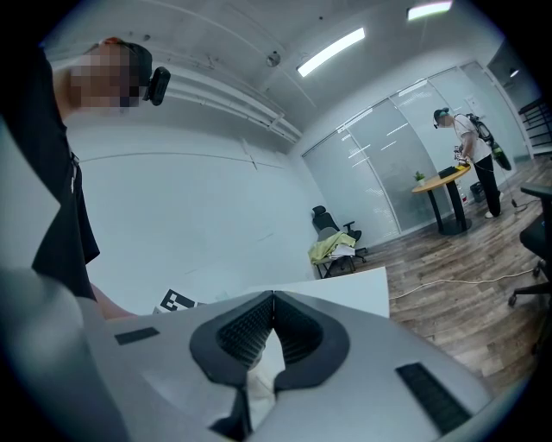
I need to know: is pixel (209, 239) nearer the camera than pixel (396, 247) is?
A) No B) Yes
B
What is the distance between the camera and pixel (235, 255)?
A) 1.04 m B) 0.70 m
A
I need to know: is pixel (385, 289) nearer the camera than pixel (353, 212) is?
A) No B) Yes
B
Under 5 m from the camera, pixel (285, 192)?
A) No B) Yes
B
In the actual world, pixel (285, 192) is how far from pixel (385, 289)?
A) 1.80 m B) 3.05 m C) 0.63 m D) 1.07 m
A
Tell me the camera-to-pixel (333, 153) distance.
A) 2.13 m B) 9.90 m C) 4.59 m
A
